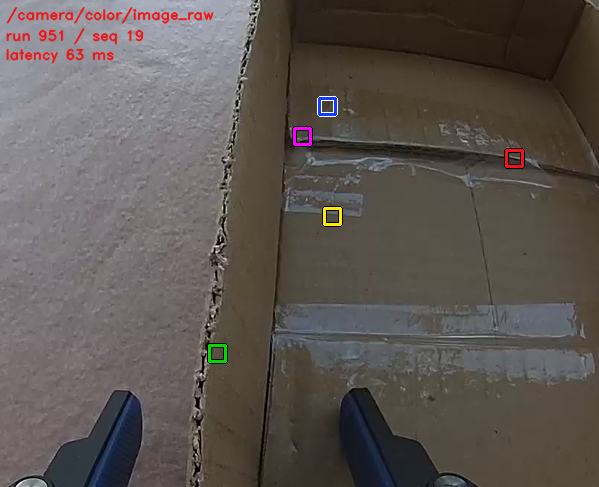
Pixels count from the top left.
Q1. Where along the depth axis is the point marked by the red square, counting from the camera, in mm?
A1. ~189 mm.

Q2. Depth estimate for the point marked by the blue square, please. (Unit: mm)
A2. ~195 mm.

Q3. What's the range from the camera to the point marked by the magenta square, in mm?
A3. ~183 mm.

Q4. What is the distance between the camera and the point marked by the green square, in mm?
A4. ~80 mm.

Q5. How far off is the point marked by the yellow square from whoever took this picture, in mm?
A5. ~166 mm.

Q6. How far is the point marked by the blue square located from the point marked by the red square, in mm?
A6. ~88 mm.

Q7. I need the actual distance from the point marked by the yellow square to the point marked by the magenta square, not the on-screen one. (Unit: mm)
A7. ~39 mm.

